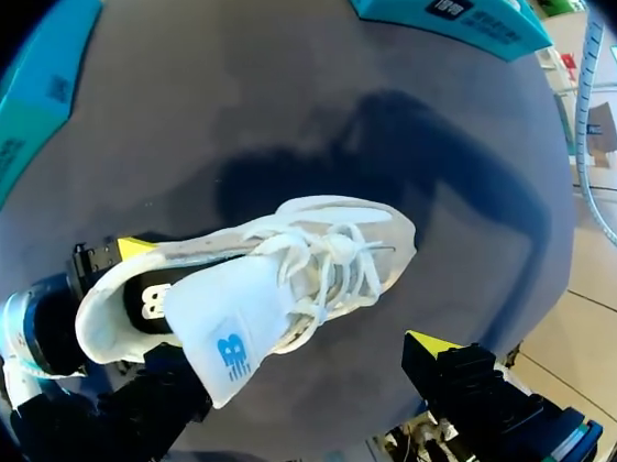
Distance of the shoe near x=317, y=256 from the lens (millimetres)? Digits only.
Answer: 132
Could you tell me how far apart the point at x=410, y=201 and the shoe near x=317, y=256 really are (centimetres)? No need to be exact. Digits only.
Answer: 16
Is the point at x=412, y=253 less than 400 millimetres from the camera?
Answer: Yes.
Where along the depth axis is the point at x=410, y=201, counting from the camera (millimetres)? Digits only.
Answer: 236
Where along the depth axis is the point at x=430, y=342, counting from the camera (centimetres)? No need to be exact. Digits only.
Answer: 8
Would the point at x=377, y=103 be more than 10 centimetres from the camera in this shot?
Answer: Yes.
